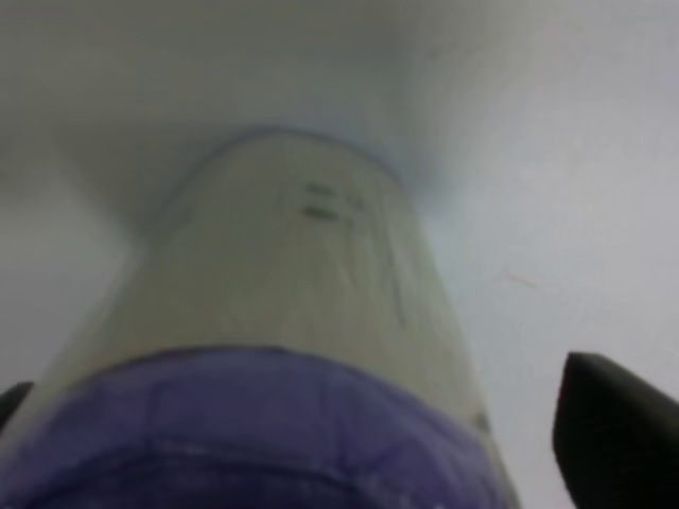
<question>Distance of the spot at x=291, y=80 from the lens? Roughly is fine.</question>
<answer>15 cm</answer>
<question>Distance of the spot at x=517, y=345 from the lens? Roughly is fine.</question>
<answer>18 cm</answer>
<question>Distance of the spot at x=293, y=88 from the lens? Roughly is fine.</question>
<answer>15 cm</answer>
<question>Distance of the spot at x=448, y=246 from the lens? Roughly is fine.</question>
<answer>17 cm</answer>
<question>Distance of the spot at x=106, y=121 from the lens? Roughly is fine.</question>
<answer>15 cm</answer>
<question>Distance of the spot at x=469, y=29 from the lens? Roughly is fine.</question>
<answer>14 cm</answer>
